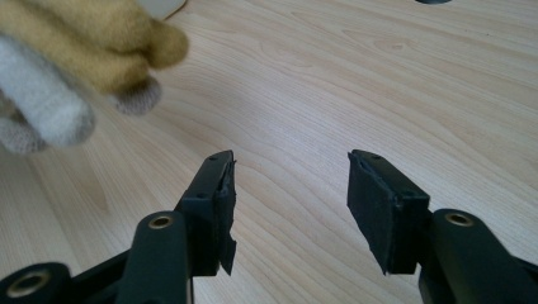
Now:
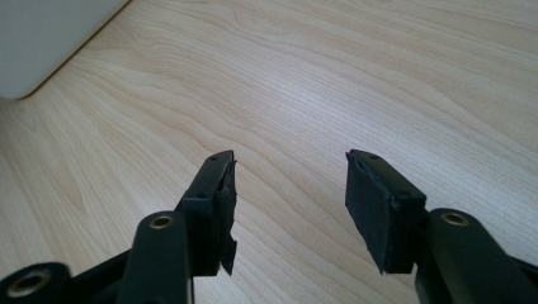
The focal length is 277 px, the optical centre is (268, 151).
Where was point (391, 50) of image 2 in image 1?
[401, 88]
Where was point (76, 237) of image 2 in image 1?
[98, 235]
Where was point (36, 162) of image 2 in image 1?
[58, 162]
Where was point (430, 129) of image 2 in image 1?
[436, 157]
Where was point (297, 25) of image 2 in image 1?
[318, 60]
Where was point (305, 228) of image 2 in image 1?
[326, 236]
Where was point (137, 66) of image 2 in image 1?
[166, 82]
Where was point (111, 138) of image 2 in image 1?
[137, 145]
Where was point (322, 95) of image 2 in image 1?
[341, 121]
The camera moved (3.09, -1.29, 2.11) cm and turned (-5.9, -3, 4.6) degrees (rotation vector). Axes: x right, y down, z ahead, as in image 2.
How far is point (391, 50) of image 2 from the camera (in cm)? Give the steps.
In image 1: (401, 88)
Lens distortion: small
With the camera's turn undone = (401, 88) rotated by (5.9, 3, -4.6) degrees = (417, 43)
Parallax in x = 417 - 391 = 26 px
Pixels from centre = 417 - 268 = 149 px
Depth = (focal length × move right - pixels from centre × move ahead) / parallax = (277 × 3.09 - 149 × 2.11) / 26 = (855.93 - 314.39) / 26 = 541.54 / 26 = 20.8 cm
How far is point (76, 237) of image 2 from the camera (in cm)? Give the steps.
In image 1: (98, 235)
Lens distortion: small
With the camera's turn undone = (98, 235) rotated by (5.9, 3, -4.6) degrees = (127, 215)
Parallax in x = 127 - 76 = 51 px
Pixels from centre = 127 - 268 = -141 px
Depth = (focal length × move right - pixels from centre × move ahead) / parallax = (277 × 3.09 - (-141) × 2.11) / 51 = (855.93 - (-297.51)) / 51 = 1153.44 / 51 = 22.6 cm
